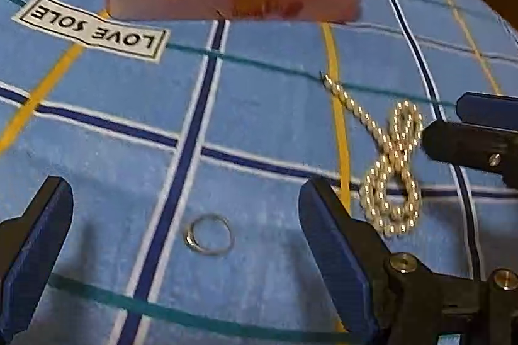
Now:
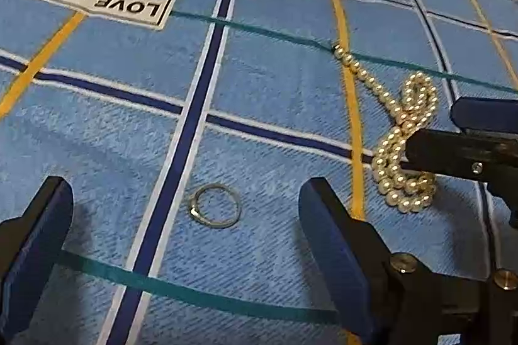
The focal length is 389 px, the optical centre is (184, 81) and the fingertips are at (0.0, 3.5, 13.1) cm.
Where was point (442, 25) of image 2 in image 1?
[430, 51]
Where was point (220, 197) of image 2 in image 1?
[214, 226]
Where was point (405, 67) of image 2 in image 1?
[392, 95]
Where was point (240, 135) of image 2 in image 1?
[233, 166]
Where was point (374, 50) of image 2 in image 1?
[363, 79]
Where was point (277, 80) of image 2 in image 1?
[269, 111]
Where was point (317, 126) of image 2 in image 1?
[307, 157]
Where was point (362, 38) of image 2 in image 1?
[352, 68]
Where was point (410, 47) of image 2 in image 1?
[399, 75]
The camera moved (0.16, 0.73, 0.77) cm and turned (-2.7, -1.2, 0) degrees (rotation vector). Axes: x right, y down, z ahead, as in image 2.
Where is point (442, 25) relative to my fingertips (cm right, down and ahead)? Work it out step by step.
In image 1: (430, 51)
Lens distortion: too large to triangulate
Estimated depth ≈ 25.5 cm
Right of the camera ≈ 20.4 cm
Down from the camera ≈ -4.4 cm
From the fingertips = (right, down, depth) - fingertips = (20.4, -4.4, 25.5) - (0.0, 3.5, 13.1) = (20.4, -7.9, 12.4) cm
Would closing now pinch that exact spot? no
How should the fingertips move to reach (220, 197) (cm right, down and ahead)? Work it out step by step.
In image 1: (214, 226)
Lens distortion: small
Without the rotation = (214, 226) rotated by (2.7, 1.2, 0) degrees = (222, 206)
Shift in y = 206 - 197 = 9 px, too small to triangulate
Estimated depth ≈ 14.4 cm
Right of the camera ≈ 1.4 cm
Down from the camera ≈ 4.5 cm
From the fingertips = (right, down, depth) - fingertips = (1.4, 4.5, 14.4) - (0.0, 3.5, 13.1) = (1.4, 1.0, 1.3) cm
Would closing now pinch that exact spot? maybe
